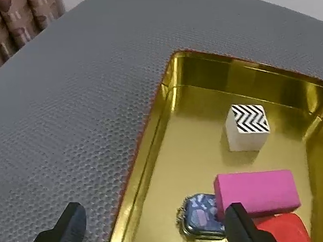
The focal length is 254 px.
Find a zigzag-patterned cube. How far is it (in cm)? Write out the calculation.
Position in the image: (248, 123)
Edges: (247, 104), (247, 151)
Apparent span = 151 - 104 = 47 px
Actual span ≈ 4.2 cm
Depth = focal length * actual span / apparent span = 254 * 4.2 / 47 = 22.7 cm
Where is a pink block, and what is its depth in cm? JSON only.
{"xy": [257, 193], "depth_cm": 15.8}
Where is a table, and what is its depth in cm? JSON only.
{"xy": [13, 129], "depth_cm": 26.0}
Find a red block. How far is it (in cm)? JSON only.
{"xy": [287, 234], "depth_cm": 13.4}
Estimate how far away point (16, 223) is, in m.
0.197
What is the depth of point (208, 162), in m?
0.217
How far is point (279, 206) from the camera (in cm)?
15.1
